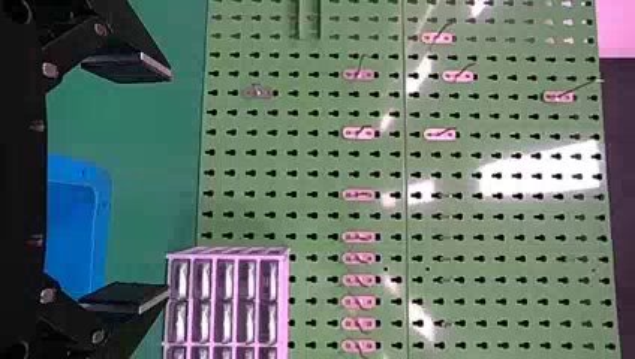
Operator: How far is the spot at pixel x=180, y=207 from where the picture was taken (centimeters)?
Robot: 67.8 cm
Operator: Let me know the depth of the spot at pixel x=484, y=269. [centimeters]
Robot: 76.1 cm
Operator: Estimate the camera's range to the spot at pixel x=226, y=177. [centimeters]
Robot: 77.6 cm
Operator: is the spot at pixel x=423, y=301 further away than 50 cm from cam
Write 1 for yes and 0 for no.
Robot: 1
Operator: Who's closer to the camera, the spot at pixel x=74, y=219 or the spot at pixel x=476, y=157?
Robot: the spot at pixel x=74, y=219
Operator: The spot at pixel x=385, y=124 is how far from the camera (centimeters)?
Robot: 79.1 cm
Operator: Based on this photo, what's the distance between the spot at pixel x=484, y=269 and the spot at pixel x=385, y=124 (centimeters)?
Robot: 41.8 cm
